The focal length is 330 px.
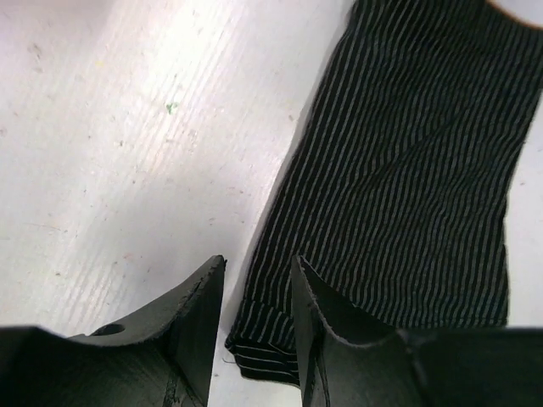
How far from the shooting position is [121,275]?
179mm

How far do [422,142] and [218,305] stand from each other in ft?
0.56

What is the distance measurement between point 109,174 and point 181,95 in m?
0.06

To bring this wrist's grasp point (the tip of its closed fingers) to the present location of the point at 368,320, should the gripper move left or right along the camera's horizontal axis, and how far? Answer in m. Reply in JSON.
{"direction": "right", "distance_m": 0.030}

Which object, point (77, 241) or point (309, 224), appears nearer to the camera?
point (77, 241)

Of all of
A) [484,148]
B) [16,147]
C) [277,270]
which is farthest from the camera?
[484,148]

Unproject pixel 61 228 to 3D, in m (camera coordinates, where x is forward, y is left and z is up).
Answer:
(0.167, 0.110, -0.011)

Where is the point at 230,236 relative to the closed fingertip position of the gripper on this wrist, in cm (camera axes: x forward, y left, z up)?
(4.7, 1.9, 0.7)

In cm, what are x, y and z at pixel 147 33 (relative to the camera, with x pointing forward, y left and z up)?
(17.4, 6.9, 9.2)

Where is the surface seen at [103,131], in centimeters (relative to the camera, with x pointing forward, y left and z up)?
(17.2, 9.1, 3.9)

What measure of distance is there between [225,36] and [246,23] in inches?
0.59

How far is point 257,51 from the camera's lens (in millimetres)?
191

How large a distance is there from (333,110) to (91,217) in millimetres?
149

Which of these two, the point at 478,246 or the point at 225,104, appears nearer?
the point at 225,104

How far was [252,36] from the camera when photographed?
7.47 inches

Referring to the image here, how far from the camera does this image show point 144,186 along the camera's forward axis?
0.18 metres

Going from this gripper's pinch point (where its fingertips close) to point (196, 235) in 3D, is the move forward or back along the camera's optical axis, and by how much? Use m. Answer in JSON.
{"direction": "forward", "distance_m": 0.041}

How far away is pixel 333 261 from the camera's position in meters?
0.21

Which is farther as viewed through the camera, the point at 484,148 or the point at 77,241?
the point at 484,148

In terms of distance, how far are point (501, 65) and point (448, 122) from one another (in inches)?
2.37

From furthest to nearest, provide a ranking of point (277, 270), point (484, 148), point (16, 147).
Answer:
1. point (484, 148)
2. point (277, 270)
3. point (16, 147)

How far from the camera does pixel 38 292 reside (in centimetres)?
16.5

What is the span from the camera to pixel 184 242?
0.19 meters

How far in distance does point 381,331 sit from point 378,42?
0.19m

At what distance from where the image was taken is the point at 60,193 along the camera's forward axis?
0.17 m

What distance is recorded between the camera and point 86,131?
0.17 metres

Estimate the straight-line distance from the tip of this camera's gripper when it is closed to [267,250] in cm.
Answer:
5.3
